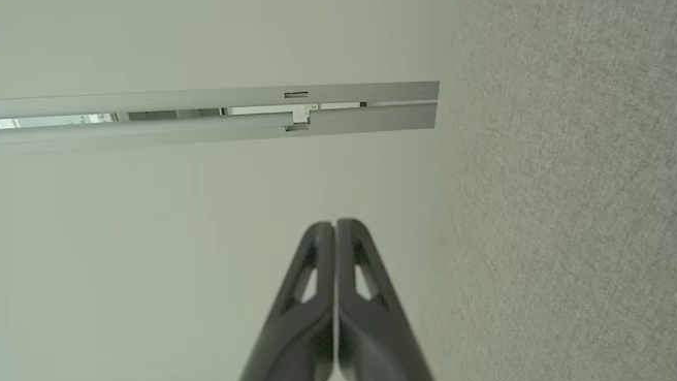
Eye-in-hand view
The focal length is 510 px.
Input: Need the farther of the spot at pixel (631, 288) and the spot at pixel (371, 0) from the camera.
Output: The spot at pixel (371, 0)
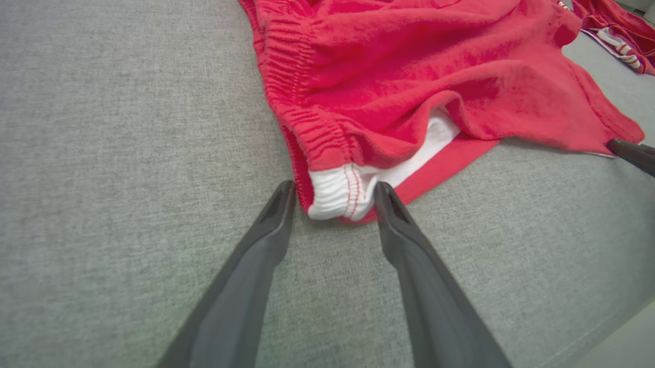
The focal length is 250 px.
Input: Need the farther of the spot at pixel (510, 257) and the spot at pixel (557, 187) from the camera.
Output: The spot at pixel (557, 187)
